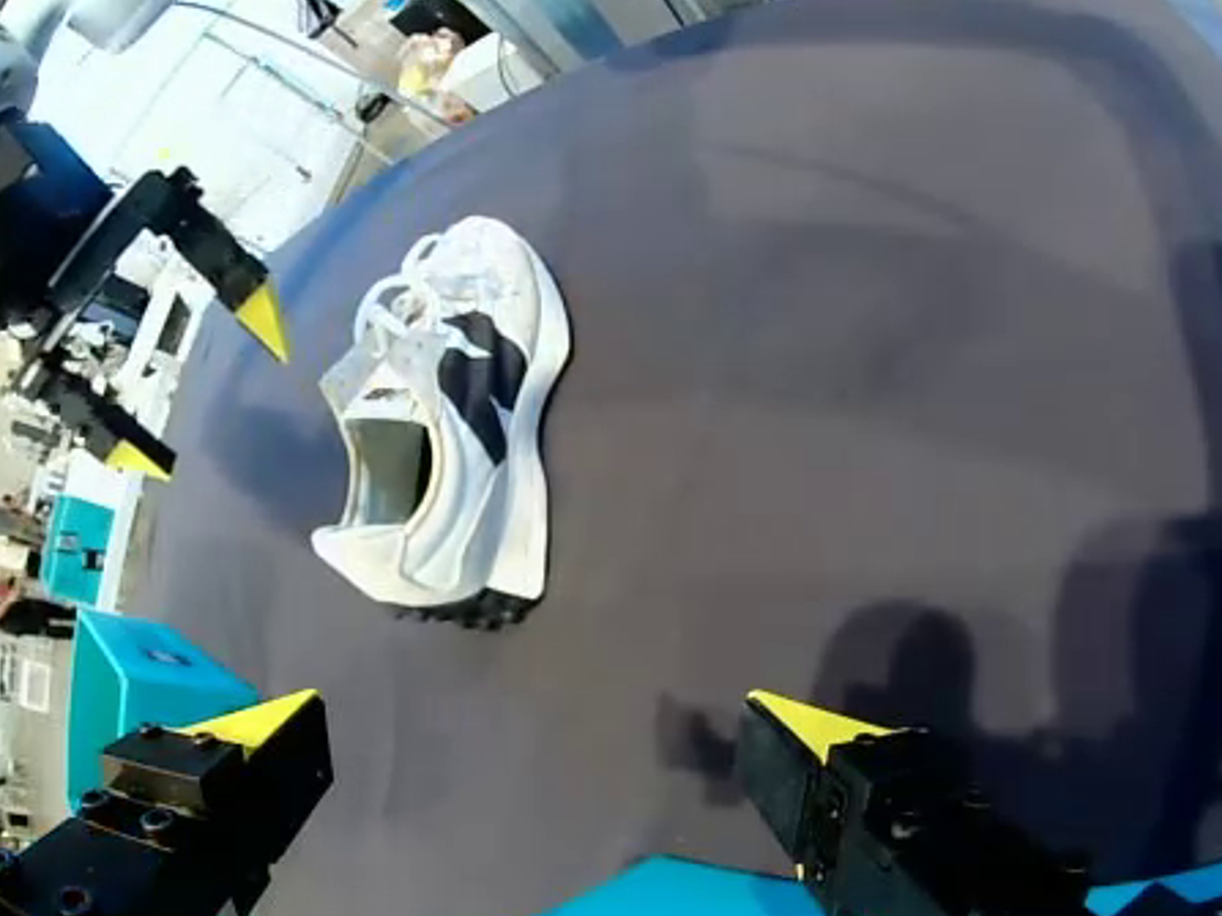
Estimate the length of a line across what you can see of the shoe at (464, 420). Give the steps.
Physical size ≈ 12.3 cm
Edges: (332, 406), (538, 428)
Size in the image = √((538 − 332)² + (428 − 406)²) = 207 px
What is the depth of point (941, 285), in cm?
23.1
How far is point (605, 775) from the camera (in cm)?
26.9
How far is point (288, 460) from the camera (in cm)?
56.6
